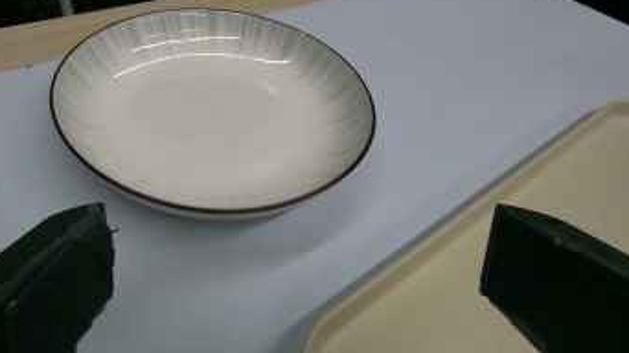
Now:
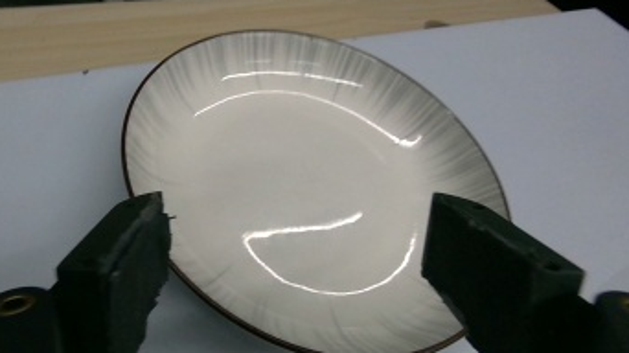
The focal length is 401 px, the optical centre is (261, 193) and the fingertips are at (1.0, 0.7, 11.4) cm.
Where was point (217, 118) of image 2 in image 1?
[136, 80]
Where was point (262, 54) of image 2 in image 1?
[170, 27]
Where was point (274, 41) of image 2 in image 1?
[179, 16]
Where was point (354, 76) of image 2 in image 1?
[251, 34]
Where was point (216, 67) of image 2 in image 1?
[130, 41]
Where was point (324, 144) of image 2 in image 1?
[233, 89]
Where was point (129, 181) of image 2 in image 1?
[64, 135]
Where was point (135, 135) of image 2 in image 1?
[64, 95]
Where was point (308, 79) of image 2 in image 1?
[213, 42]
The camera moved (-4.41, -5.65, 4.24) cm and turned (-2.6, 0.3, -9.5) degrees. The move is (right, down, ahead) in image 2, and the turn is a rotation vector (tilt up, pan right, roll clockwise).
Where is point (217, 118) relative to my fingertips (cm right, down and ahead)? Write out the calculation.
Same point in image 1: (136, 80)
Lens distortion: small
Corrected for the turn = (136, 80) rotated by (2.6, -0.3, 9.5) degrees = (154, 40)
Shift in y = 40 - 118 = -78 px
Pixels from centre = 40 - 193 = -153 px
Depth = (focal length · move down - pixels from centre · move ahead) / shift = (401 · (-5.65) - (-153) · 4.24) / (-78) = (-2265.65 - (-648.72)) / (-78) = -1616.93 / (-78) = 20.7 cm
Right of the camera = (x - centre x) · depth / focal length = (217 - 261) · 20.7 / 401 = -2.3 cm
Down from the camera = (y - centre y) · depth / focal length = (118 - 193) · 20.7 / 401 = -3.9 cm
From the fingertips = (right, down, depth) - fingertips = (-2.3, -3.9, 20.7) - (1.0, 0.7, 11.4) = (-3.3, -4.6, 9.3) cm
Between the fingers? no
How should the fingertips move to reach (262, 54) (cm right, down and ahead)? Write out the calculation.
Same point in image 1: (170, 27)
Lens distortion: small
Corrected for the turn = (170, 27) rotated by (2.6, -0.3, 9.5) degrees = (197, -8)
Shift in x = 197 - 262 = -65 px
Pixels from centre = 197 - 261 = -64 px
Depth = (focal length · move right - pixels from centre · move ahead) / shift = (401 · (-4.41) - (-64) · 4.24) / (-65) = (-1768.41 - (-271.36)) / (-65) = -1497.05 / (-65) = 23.0 cm
Right of the camera = (x - centre x) · depth / focal length = (262 - 261) · 23.0 / 401 = 0.1 cm
Down from the camera = (y - centre y) · depth / focal length = (54 - 193) · 23.0 / 401 = -8.0 cm
From the fingertips = (right, down, depth) - fingertips = (0.1, -8.0, 23.0) - (1.0, 0.7, 11.4) = (-0.9, -8.7, 11.6) cm
Between the fingers? no
